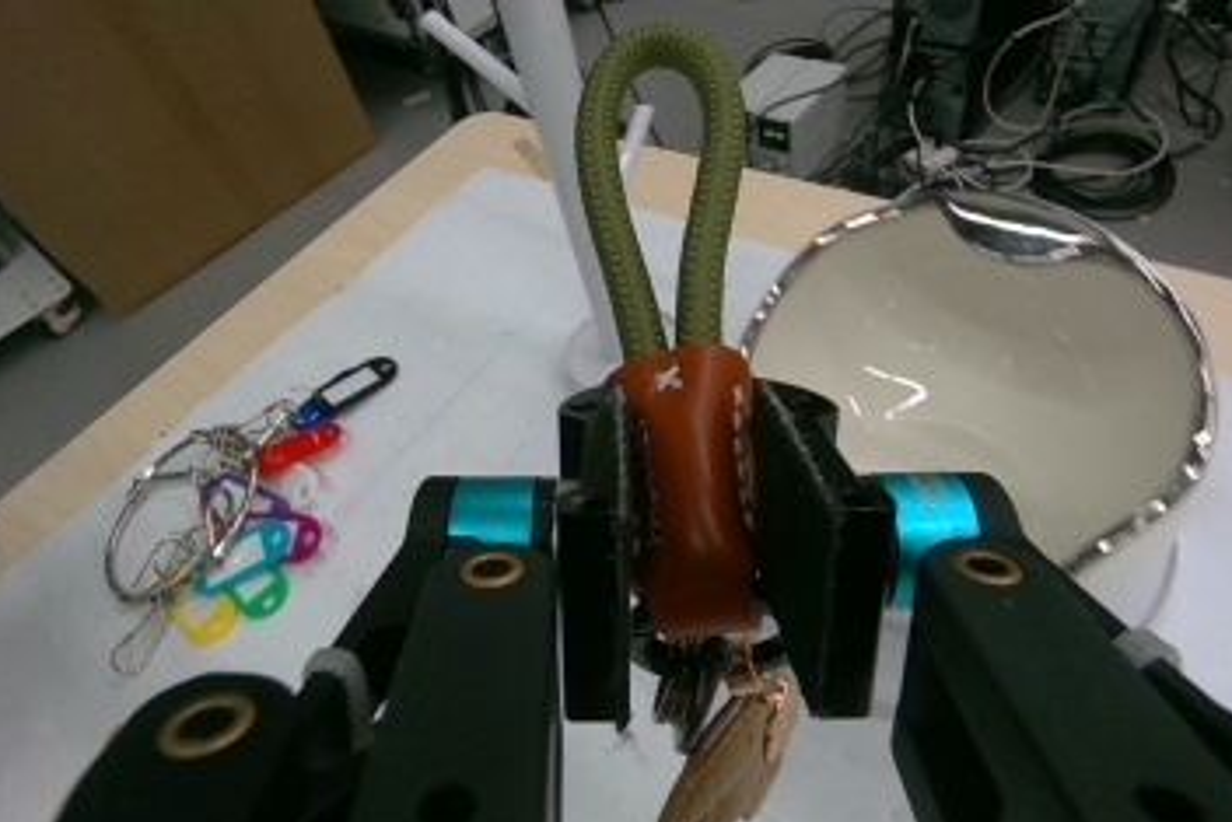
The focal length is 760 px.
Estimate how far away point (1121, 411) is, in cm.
21.5
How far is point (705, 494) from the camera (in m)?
0.096
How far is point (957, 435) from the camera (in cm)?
28.5
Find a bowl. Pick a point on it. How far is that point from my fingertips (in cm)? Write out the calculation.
Where the fingertips would meet: pixel (672, 463), depth ≈ 11.2 cm
Bowl: pixel (992, 383), depth ≈ 26.8 cm
Ahead = object depth - fingertip depth = 26.8 - 11.2 = 15.6 cm
Right of the fingertips ≈ 12.6 cm
Down from the fingertips ≈ -1.9 cm
Straight-line distance = √(ahead² + right² + down²) = √(15.6² + 12.6² + (-1.9)²) = 20.1 cm
